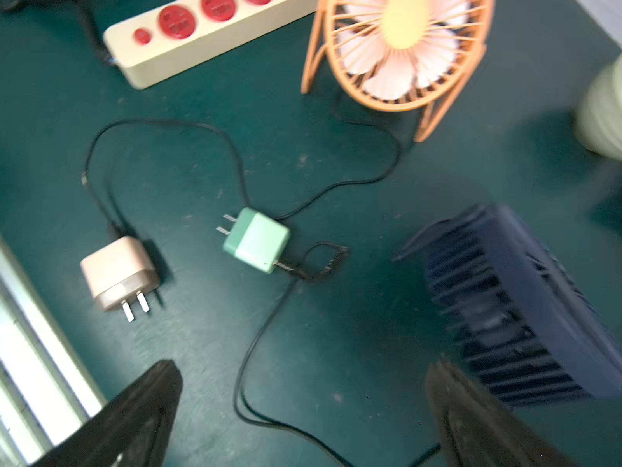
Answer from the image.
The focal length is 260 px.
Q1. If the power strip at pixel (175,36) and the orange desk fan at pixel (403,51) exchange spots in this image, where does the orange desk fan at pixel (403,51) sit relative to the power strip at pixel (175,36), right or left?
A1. Left.

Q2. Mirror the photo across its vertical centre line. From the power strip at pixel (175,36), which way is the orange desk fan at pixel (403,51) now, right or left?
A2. Left.

